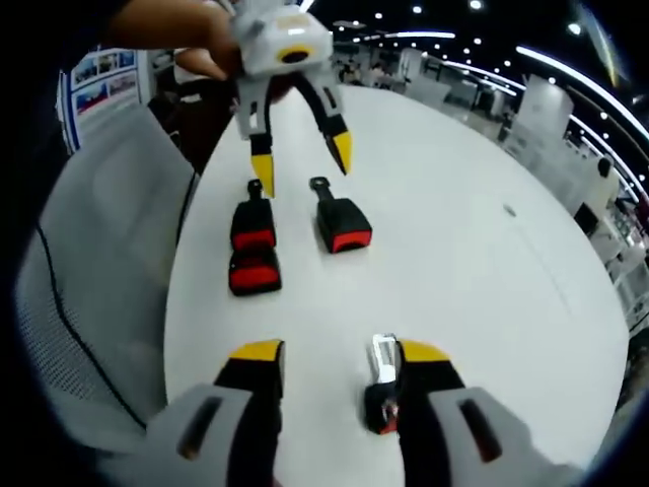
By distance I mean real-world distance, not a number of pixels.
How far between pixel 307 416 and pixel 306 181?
315 mm

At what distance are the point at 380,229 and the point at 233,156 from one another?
13.13 inches

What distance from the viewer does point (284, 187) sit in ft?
1.042

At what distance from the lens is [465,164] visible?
470 millimetres

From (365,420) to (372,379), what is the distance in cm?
3.8

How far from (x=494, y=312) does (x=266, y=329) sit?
26.3 centimetres

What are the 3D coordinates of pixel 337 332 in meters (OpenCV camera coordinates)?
(0.006, 0.077, 0.184)

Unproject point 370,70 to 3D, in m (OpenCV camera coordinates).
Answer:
(0.848, -3.720, 3.317)

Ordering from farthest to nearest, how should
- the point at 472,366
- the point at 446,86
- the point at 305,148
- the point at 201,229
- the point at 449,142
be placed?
1. the point at 446,86
2. the point at 449,142
3. the point at 305,148
4. the point at 201,229
5. the point at 472,366

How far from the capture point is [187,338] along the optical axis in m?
0.162

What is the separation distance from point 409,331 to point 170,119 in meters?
2.017

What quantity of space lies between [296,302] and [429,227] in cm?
21.0

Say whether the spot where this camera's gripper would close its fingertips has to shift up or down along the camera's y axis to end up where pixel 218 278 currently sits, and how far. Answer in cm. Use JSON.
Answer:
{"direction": "up", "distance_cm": 2.8}

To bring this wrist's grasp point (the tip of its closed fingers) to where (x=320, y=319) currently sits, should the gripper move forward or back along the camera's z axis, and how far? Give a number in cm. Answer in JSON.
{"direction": "forward", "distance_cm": 6.6}

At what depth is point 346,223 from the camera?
22.5 cm

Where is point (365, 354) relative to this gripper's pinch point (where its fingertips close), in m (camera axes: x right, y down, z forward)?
(0.027, 0.034, 0.046)

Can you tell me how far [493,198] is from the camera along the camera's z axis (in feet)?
1.231

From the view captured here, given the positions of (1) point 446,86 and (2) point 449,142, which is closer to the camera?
(2) point 449,142

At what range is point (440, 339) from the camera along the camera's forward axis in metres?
0.181

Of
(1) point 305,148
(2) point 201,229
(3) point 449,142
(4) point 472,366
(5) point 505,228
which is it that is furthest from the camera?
(3) point 449,142

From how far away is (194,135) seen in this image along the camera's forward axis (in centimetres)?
108.6

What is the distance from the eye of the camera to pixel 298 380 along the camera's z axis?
153mm

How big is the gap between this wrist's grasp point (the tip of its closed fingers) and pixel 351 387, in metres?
0.064

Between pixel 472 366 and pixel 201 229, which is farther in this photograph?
pixel 201 229

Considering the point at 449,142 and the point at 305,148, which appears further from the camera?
the point at 449,142

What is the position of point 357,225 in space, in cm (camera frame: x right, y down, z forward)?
(2.9, -2.3, 22.4)

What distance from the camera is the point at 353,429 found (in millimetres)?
127
